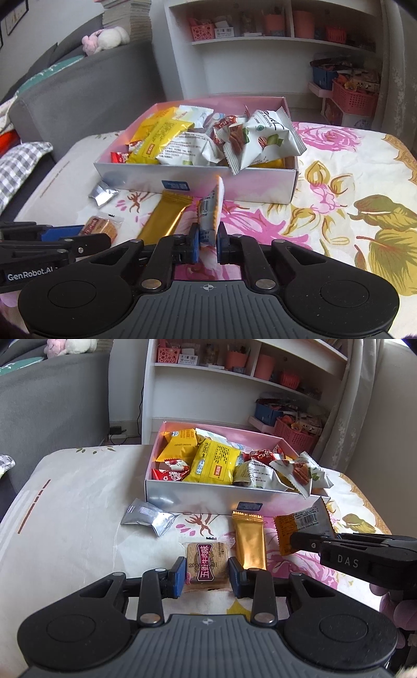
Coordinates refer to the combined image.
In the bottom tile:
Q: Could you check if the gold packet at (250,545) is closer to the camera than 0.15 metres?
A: No.
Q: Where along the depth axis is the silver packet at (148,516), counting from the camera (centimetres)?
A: Roughly 20.4 centimetres.
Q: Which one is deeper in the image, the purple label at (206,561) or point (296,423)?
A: That's point (296,423).
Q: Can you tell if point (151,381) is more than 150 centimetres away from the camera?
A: No.
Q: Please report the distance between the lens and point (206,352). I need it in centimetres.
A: Point (206,352) sits about 72.5 centimetres away.
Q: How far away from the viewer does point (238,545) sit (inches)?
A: The camera is 8.2 inches from point (238,545).
